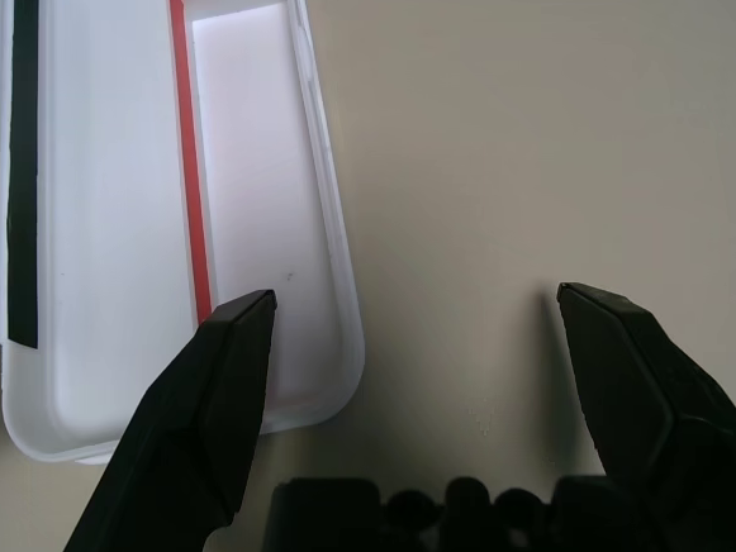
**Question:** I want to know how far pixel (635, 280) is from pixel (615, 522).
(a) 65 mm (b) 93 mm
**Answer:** b

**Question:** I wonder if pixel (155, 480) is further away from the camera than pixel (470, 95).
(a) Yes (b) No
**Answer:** b

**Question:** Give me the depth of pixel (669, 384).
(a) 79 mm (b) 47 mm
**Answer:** a

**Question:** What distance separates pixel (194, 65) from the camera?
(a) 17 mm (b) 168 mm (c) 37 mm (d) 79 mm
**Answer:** b

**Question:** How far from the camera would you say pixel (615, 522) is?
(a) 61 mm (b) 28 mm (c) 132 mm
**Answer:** a

